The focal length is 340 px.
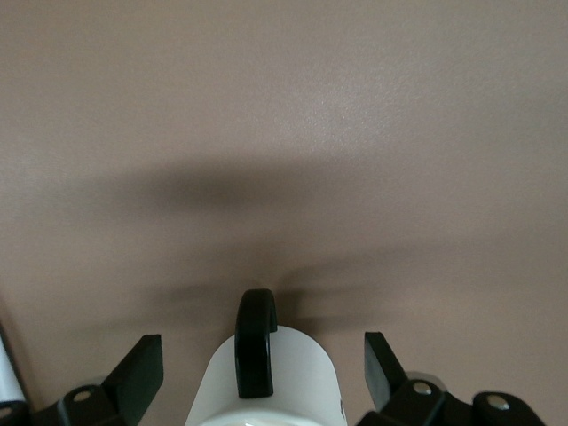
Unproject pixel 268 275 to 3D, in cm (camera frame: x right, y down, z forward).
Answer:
(-1.1, 4.0, 22.3)

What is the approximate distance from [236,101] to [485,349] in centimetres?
23.1

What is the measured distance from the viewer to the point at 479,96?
201 millimetres

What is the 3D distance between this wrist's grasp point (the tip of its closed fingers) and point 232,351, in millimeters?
54

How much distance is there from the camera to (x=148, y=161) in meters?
0.210

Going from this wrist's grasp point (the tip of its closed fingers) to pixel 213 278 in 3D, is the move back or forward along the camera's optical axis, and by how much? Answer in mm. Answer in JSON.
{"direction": "forward", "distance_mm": 59}

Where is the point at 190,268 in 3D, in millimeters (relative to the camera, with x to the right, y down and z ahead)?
(-62, 35, 222)

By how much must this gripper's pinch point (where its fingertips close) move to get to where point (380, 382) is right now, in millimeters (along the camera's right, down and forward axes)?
(45, 1, -41)

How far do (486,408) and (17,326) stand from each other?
0.275 metres

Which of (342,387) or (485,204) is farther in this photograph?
(342,387)

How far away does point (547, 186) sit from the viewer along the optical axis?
0.211 m

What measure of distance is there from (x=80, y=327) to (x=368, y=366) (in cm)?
19.6

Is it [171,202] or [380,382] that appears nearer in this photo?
[380,382]

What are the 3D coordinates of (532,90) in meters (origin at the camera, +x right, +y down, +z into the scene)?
(0.146, -0.073, 0.201)

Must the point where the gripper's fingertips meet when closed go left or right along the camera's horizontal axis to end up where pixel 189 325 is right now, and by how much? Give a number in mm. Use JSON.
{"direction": "left", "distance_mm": 54}

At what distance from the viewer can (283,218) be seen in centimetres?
21.6

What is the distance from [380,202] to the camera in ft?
0.700

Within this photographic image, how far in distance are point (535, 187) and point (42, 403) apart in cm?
36.2

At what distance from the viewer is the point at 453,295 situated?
224 mm

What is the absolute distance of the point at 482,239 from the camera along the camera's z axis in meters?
0.217

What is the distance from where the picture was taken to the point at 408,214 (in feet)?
0.704

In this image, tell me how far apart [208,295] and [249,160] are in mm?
93

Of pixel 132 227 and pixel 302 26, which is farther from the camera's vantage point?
pixel 132 227

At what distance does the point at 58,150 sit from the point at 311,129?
6.12 inches

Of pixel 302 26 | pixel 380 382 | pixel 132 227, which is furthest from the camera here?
pixel 132 227

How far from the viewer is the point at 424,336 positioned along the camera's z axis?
0.754ft

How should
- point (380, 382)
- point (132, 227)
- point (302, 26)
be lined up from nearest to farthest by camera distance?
point (380, 382)
point (302, 26)
point (132, 227)
